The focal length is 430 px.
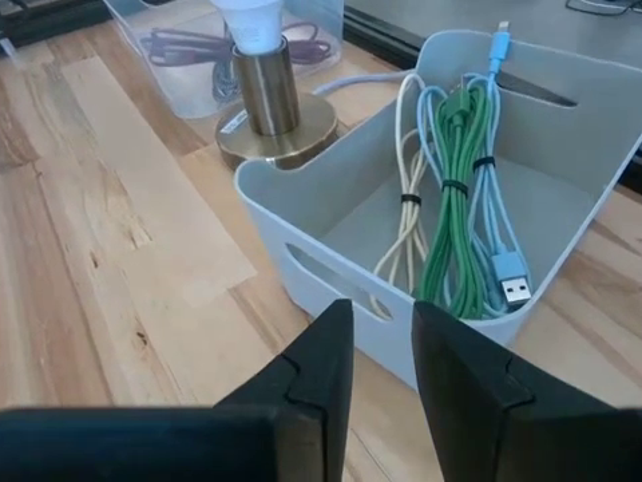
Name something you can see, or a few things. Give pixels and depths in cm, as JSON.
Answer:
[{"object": "white bin", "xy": [609, 107], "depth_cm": 23.7}]

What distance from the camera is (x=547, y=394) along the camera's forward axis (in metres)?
0.06

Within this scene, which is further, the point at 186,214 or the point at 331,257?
the point at 186,214

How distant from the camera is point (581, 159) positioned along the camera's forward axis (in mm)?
265

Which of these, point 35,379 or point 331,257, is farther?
point 35,379

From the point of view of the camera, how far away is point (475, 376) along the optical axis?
67mm

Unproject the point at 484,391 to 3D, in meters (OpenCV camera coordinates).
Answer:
(0.024, 0.022, 0.064)

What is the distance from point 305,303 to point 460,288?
0.08 meters

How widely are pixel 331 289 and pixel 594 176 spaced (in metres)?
0.19

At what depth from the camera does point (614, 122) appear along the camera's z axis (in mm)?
238

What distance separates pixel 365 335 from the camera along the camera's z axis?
20.3 cm

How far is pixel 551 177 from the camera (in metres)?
0.29

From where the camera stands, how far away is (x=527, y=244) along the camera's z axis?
0.26m

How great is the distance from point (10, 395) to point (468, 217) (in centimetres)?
25.9

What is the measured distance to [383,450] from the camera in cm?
18.9

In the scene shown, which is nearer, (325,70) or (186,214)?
(186,214)

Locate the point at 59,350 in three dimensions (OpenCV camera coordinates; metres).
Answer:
(-0.143, 0.060, 0.246)

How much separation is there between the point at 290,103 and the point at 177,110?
125 mm
